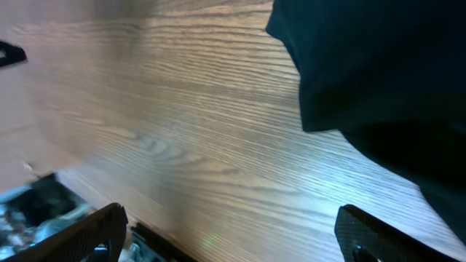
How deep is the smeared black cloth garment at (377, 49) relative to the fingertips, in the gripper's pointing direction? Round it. 9 centimeters.
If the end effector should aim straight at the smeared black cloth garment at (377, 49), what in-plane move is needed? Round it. 10 centimeters right, 5 centimeters up.
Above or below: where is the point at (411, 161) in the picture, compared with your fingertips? Above.
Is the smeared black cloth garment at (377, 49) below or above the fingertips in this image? Above.
